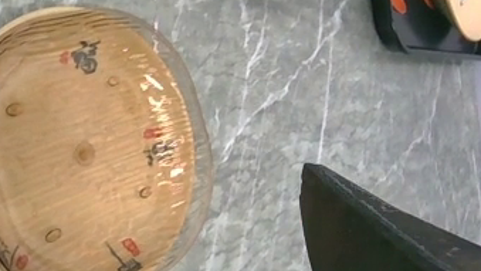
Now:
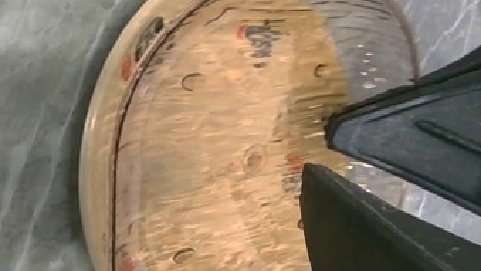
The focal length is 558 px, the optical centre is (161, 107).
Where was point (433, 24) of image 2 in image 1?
[289, 57]
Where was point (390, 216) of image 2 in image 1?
on the gripper
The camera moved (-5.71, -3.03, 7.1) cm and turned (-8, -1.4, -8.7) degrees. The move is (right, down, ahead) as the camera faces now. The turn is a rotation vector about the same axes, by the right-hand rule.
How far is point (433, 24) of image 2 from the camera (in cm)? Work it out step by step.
Match in image 1: (289, 57)
Lens distortion: small
With the camera's turn undone = (289, 57) rotated by (8, 1.4, 8.7) degrees = (318, -2)
Parallax in x = 318 − 433 = -115 px
Pixels from centre = 318 − 161 = 157 px
Depth = (focal length × move right − pixels from centre × move ahead) ÷ parallax = (558 × (-5.71) − 157 × 7.1) ÷ (-115) = (-3186.18 − 1114.7) ÷ (-115) = -4300.88 ÷ (-115) = 37.4 cm
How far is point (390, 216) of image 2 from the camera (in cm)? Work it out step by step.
Match in image 1: it moves with the camera, so can't triangulate
Depth by eye ≈ 10.2 cm
